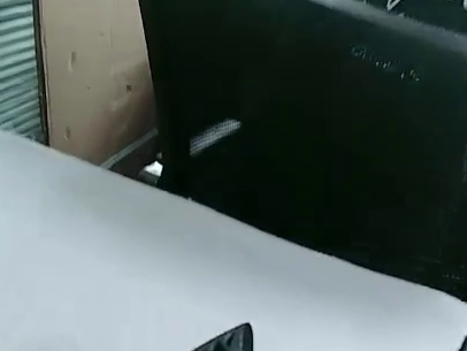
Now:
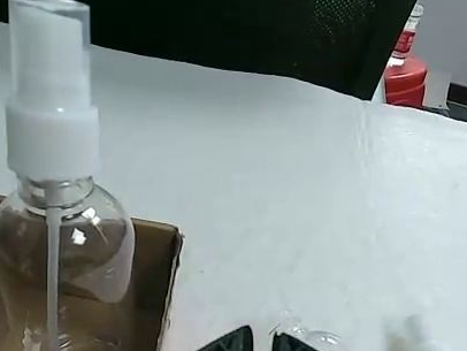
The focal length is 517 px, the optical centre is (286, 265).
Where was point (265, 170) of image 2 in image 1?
out of view
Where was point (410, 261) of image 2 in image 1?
out of view
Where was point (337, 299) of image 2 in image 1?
out of view
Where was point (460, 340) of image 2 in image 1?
out of view
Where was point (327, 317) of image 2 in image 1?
out of view
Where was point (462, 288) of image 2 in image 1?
out of view
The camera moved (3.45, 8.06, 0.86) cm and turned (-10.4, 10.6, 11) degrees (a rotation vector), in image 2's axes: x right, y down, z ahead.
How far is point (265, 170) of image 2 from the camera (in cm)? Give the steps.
In image 1: out of view, so can't triangulate
Depth ≈ 35.0 cm
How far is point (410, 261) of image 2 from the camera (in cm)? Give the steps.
In image 1: out of view, so can't triangulate
Depth ≈ 32.0 cm
